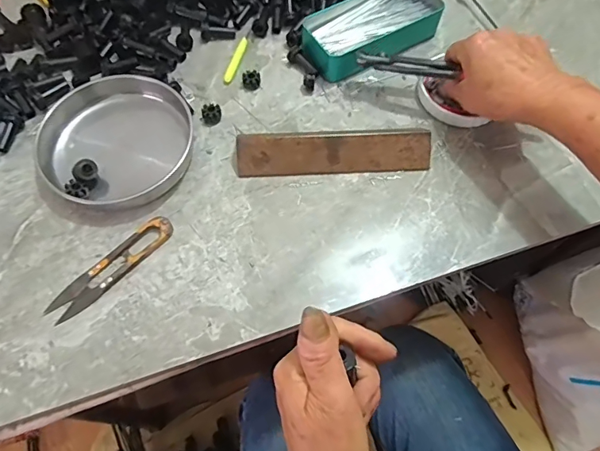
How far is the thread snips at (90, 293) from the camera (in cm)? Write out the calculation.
Edges: (45, 314), (166, 217)
Actual size: about 12.9 cm
Apparent size = sqrt((166 - 45)^2 + (314 - 217)^2) = 155 px
Focal length: about 450 px
Distance = focal length * actual size / apparent size = 450 * 12.9 / 155 = 37.5 cm
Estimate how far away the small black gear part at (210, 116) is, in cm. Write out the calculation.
Edges: (211, 103), (211, 126)
Actual size: about 2.3 cm
Apparent size = 126 - 103 = 23 px
Distance = focal length * actual size / apparent size = 450 * 2.3 / 23 = 45.0 cm
